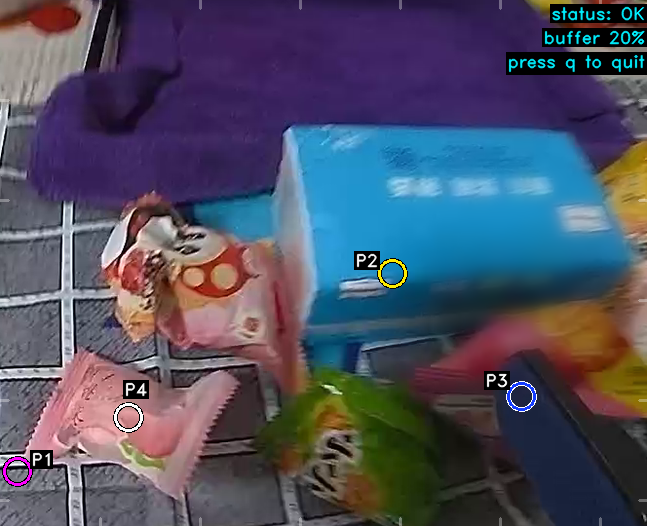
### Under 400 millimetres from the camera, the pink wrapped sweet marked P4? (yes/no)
yes

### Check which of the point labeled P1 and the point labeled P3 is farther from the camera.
the point labeled P1

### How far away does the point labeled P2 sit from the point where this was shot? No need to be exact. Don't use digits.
two hundred twenty-seven millimetres

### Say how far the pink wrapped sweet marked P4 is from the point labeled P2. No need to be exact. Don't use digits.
one hundred nine millimetres

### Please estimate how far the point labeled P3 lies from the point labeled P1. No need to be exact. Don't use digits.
one hundred ninety-one millimetres

